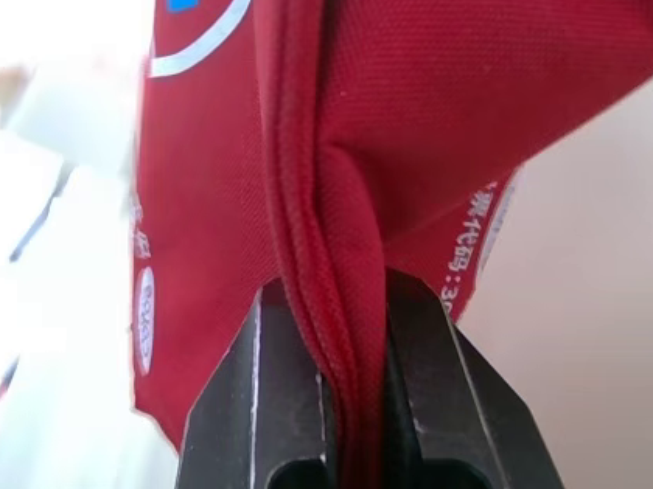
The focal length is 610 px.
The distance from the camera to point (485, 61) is 7.0 centimeters.
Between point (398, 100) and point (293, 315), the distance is 2.7 centimeters.
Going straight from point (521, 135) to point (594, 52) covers 1.2 centimeters.
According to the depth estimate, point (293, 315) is 7.1 centimeters from the camera.
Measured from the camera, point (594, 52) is 7.4 centimeters away.
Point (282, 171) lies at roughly 6.6 centimeters from the camera.
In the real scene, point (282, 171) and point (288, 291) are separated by 1.3 centimeters, point to point.
